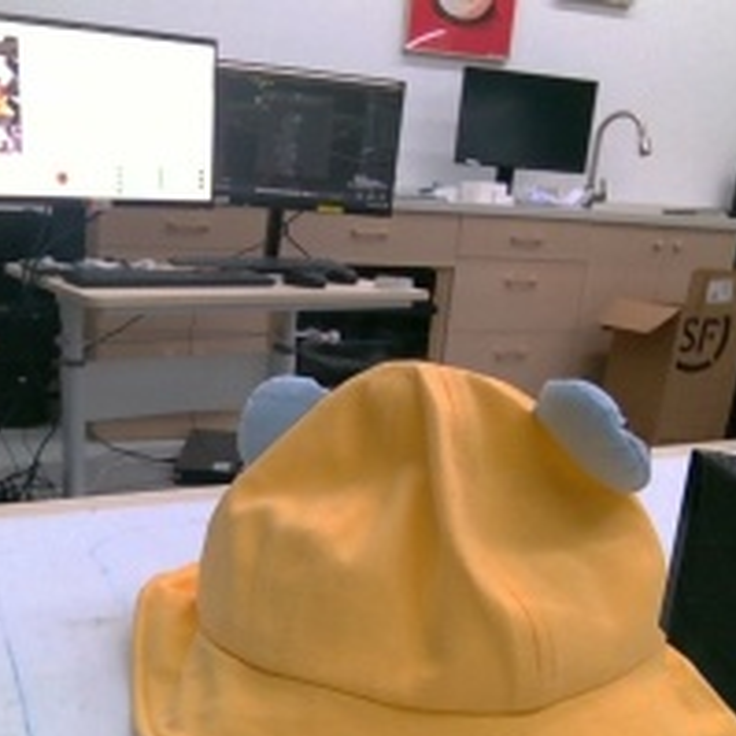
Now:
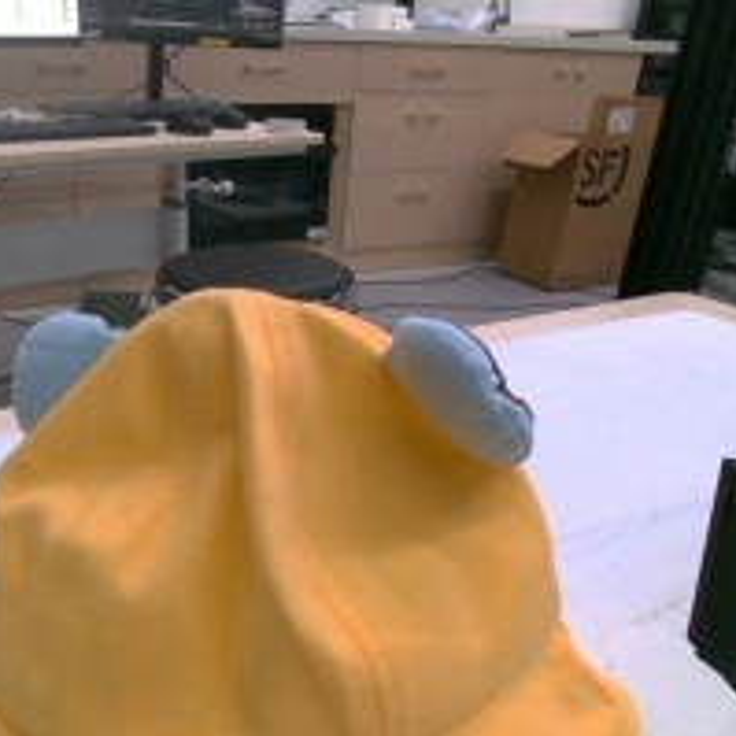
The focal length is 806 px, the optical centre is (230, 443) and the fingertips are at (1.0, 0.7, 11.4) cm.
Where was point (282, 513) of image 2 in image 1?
[463, 510]
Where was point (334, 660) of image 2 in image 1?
[504, 610]
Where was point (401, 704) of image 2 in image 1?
[553, 652]
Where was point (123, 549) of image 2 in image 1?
[339, 532]
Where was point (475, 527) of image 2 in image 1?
[604, 542]
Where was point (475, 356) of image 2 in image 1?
[606, 402]
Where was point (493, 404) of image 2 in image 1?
[620, 437]
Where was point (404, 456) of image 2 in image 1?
[547, 486]
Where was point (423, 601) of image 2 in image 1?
[567, 588]
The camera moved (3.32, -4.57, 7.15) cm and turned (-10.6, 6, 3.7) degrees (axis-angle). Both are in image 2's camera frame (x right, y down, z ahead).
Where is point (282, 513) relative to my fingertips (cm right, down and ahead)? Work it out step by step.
Same point in image 1: (463, 510)
Lens distortion: small
Corrected for the turn = (463, 510) rotated by (10.6, -6, -3.7) degrees = (373, 348)
Shift in y = 348 − 513 = -165 px
Pixels from centre = 348 − 443 = -95 px
Depth = (focal length × move down − pixels from centre × move ahead) ÷ shift = (806 × (-4.57) − (-95) × 7.15) ÷ (-165) = (-3683.42 − (-679.25)) ÷ (-165) = -3004.17 ÷ (-165) = 18.2 cm
Right of the camera = (x − centre x) × depth ÷ focal length = (282 − 230) × 18.2 ÷ 806 = 1.2 cm
Down from the camera = (y − centre y) × depth ÷ focal length = (513 − 443) × 18.2 ÷ 806 = 1.6 cm
Offset = (right, down, depth) − fingertips = (1.2, 1.6, 18.2) − (1.0, 0.7, 11.4) = (0.2, 0.9, 6.8) cm
If I closed now, would that point be between the fingertips? no
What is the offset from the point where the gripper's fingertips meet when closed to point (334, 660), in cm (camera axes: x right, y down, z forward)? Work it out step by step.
Same point in image 1: (504, 610)
Lens distortion: small
Corrected for the turn = (504, 610) rotated by (10.6, -6, -3.7) degrees = (413, 442)
Shift in y = 442 − 660 = -218 px
Pixels from centre = 442 − 443 = -1 px
Depth = (focal length × move down − pixels from centre × move ahead) ÷ shift = (806 × (-4.57) − (-1) × 7.15) ÷ (-218) = (-3683.42 − (-7.15)) ÷ (-218) = -3676.27 ÷ (-218) = 16.9 cm
Right of the camera = (x − centre x) × depth ÷ focal length = (334 − 230) × 16.9 ÷ 806 = 2.2 cm
Down from the camera = (y − centre y) × depth ÷ focal length = (660 − 443) × 16.9 ÷ 806 = 4.5 cm
Offset = (right, down, depth) − fingertips = (2.2, 4.5, 16.9) − (1.0, 0.7, 11.4) = (1.2, 3.8, 5.5) cm
If I closed now, would that point be between the fingertips? no
